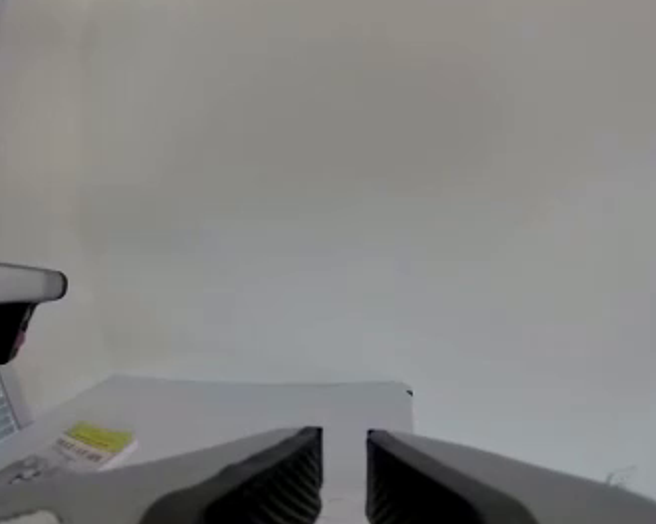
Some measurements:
Distance, the yellow book at pixel (94, 441) to the surface at (166, 196)? Measure in cm. Answer: 48.9 cm
Roughly how far is the surface at (328, 142) from the surface at (597, 158) in the actual scene? Measure in cm. Answer: 46.4 cm
Given 80 cm, is the yellow book at pixel (94, 441) nearer the camera than that? Answer: yes
What's the distance to the surface at (328, 142) from the camera position? Measure in cm. Answer: 50.3 cm
Now determine: the surface at (122, 100) or the surface at (521, 200), which is farther from the camera? Answer: the surface at (122, 100)
Which of the surface at (597, 158) and the surface at (513, 419) is at the front, depth-wise? Answer: the surface at (597, 158)
